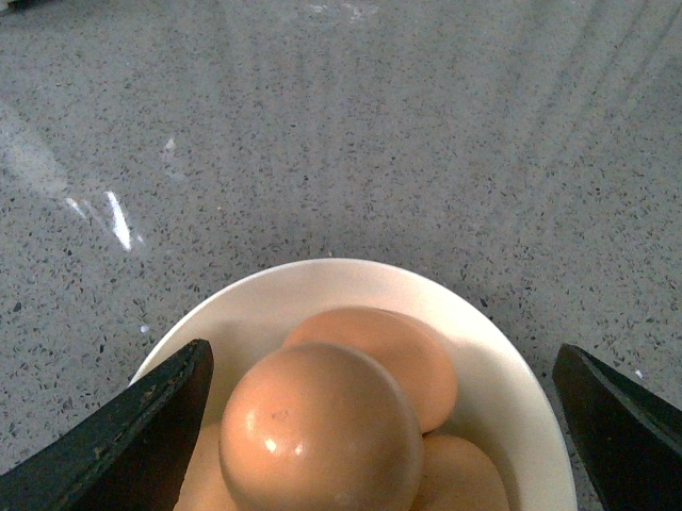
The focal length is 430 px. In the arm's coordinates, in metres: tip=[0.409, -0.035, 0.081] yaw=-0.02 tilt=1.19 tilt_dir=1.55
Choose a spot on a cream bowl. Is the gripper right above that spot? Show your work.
Cream bowl: pixel (512, 395)
Spot straight below the gripper: (375, 356)
Offset right in the picture: about 0.040 m
Offset up in the picture: about 0.000 m
Picture right, in the arm's axes = (cos(yaw), sin(yaw)) = (cos(-0.02), sin(-0.02)) = (1.000, -0.020)
Picture up, in the arm's axes = (-sin(yaw), cos(yaw)) = (0.020, 1.000)
Move = offset right * picture right + offset up * picture up = 0.040 * (1.000, -0.020) + 0.000 * (0.020, 1.000) = (0.040, -0.001) m
Goal = tip + move = (0.409, -0.035) + (0.040, -0.001) = (0.449, -0.036) m
Length of the move = sqrt(0.040^2 + (-0.001)^2) = 0.040 m
Lined up (within 0.02 m)? 0.040 >= 0.02, so no
